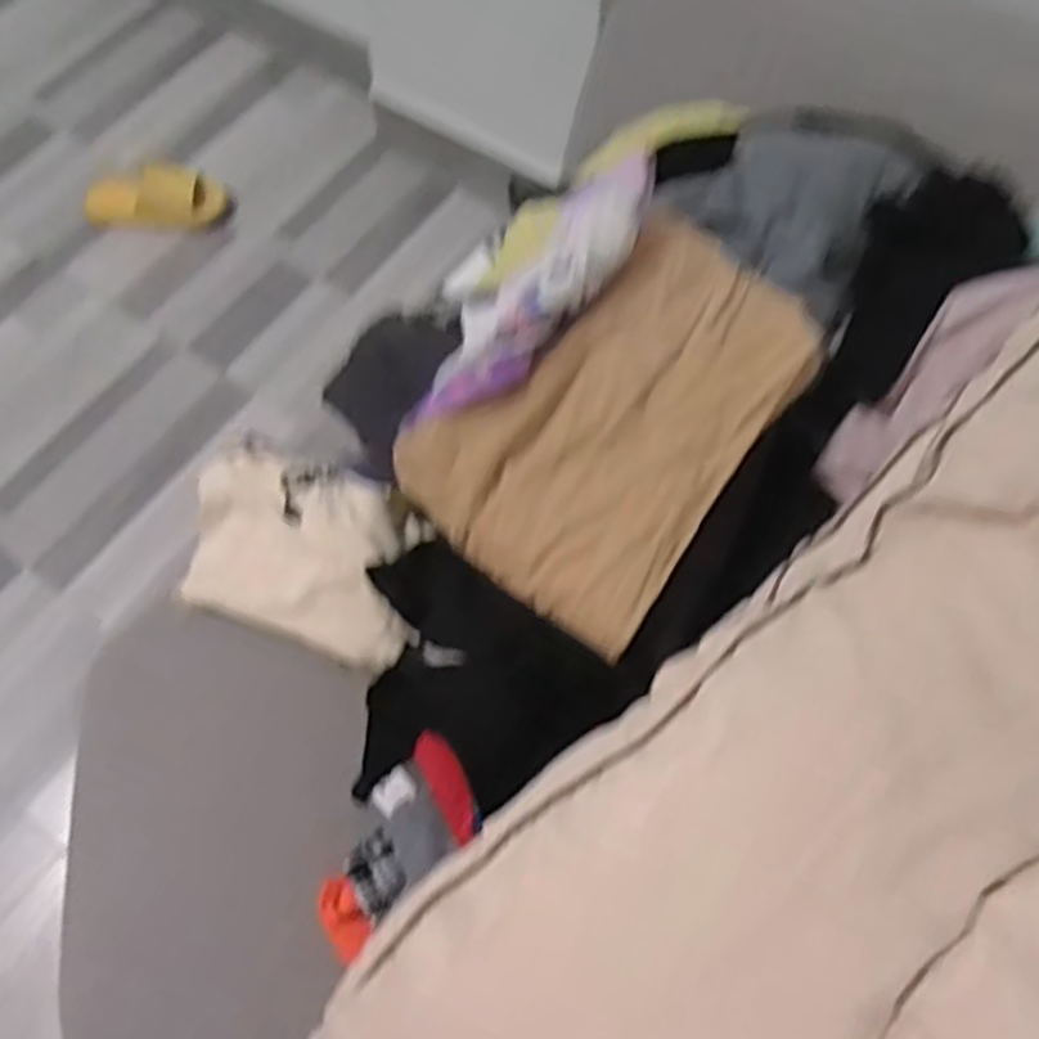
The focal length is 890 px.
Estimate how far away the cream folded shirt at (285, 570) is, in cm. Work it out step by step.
Opposite edges: (190, 560), (413, 634)
Real span ≈ 19.1 cm
Span in the image = √((413 − 190)² + (634 − 560)²) = 235 px
Distance from the camera = focal length × real span / span in the image = 890 × 19.1 / 235 = 72.3 cm
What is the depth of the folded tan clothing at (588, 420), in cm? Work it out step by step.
Opposite edges: (718, 242), (487, 577)
Real span ≈ 25.9 cm
Span in the image = √((718 − 487)² + (577 − 242)²) = 407 px
Distance from the camera = focal length × real span / span in the image = 890 × 25.9 / 407 = 56.6 cm
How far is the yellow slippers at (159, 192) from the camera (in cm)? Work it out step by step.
Opposite edges: (85, 195), (233, 200)
Real span ≈ 25.2 cm
Span in the image = √((233 − 85)² + (200 − 195)²) = 148 px
Distance from the camera = focal length × real span / span in the image = 890 × 25.2 / 148 = 151.5 cm
